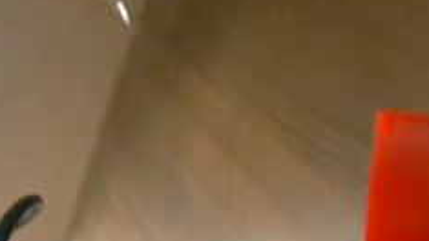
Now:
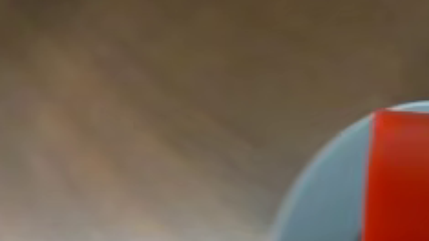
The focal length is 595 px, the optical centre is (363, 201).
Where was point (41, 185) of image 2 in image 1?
[194, 202]
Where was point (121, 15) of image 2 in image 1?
[257, 44]
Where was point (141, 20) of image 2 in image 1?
[274, 47]
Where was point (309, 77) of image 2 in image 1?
[427, 85]
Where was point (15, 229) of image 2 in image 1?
out of view
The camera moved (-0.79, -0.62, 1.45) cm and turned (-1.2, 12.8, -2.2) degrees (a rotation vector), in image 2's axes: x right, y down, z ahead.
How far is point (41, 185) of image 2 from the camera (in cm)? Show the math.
Same point in image 1: (194, 202)
Lens distortion: small
Corrected for the turn = (194, 202) rotated by (1.2, -12.8, 2.2) degrees = (38, 179)
Shift in y = 179 - 185 = -6 px, too small to triangulate
Estimated depth ≈ 52.9 cm
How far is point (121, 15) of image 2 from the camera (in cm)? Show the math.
Same point in image 1: (257, 44)
Lens distortion: small
Corrected for the turn = (257, 44) rotated by (1.2, -12.8, 2.2) degrees = (118, 12)
Shift in x = 118 - 121 = -3 px, too small to triangulate
Estimated depth ≈ 50.2 cm
